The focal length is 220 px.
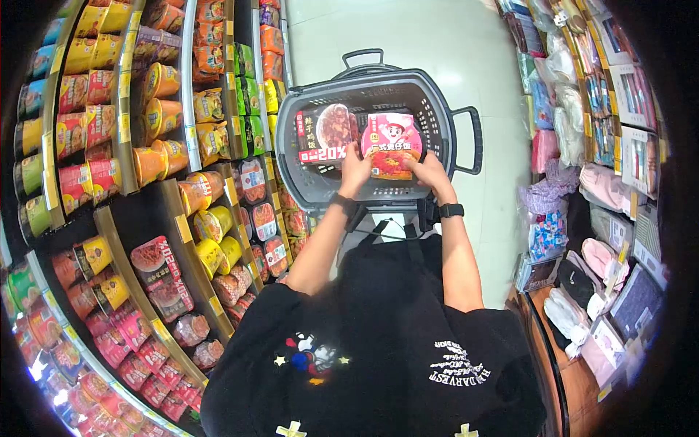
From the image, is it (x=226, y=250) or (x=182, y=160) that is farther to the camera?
(x=226, y=250)

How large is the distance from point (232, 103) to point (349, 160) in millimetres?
665

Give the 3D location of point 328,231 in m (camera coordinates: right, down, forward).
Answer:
(-0.011, 0.033, 0.430)

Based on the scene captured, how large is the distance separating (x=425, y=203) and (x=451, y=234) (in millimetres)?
86

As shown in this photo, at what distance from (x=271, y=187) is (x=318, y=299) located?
0.888m

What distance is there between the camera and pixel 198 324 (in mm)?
735

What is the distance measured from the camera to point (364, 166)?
492mm

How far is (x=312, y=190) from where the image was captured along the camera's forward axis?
0.734m

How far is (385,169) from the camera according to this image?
0.578m

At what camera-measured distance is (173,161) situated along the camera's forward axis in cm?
55.7

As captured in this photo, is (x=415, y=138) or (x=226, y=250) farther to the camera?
(x=226, y=250)

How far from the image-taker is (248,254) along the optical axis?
3.068ft

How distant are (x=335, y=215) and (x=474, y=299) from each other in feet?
1.024

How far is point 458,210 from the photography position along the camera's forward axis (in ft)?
1.302

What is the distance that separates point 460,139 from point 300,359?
0.558m

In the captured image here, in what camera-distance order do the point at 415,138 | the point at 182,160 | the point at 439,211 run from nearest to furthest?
1. the point at 439,211
2. the point at 415,138
3. the point at 182,160

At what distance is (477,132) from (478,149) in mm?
45

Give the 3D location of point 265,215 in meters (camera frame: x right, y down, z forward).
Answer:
(-0.352, 0.008, 1.114)

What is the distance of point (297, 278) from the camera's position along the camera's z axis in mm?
380

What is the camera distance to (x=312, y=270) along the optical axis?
0.396m

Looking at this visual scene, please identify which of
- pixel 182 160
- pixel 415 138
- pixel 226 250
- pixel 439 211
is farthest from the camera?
pixel 226 250

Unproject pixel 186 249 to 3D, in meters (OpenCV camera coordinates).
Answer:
(-0.503, 0.121, 0.633)
